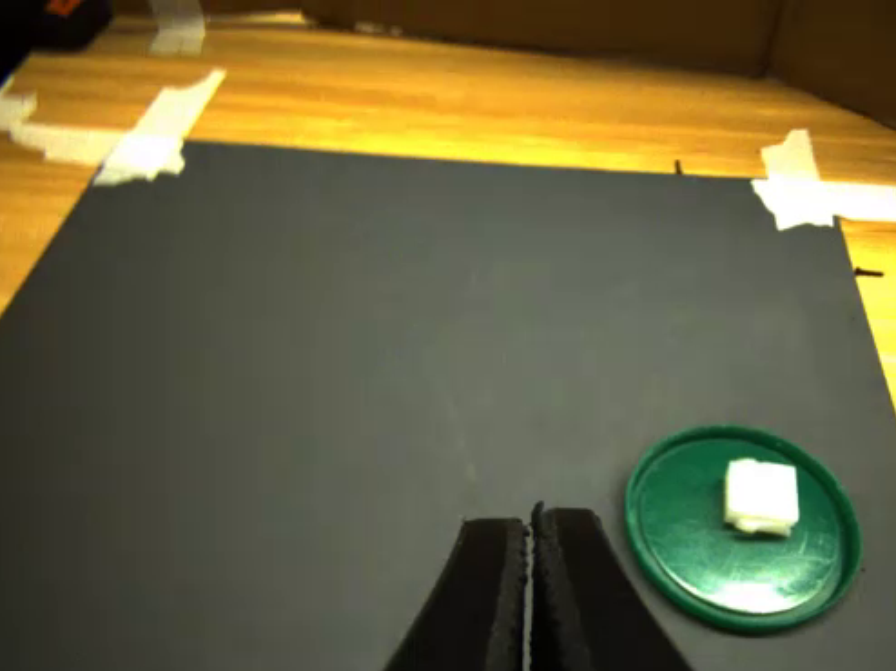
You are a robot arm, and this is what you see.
The green lid is roughly 3 inches across.
From the green lid located at x=742, y=581 to the white terminal located at x=762, y=503 it is 1 inch.
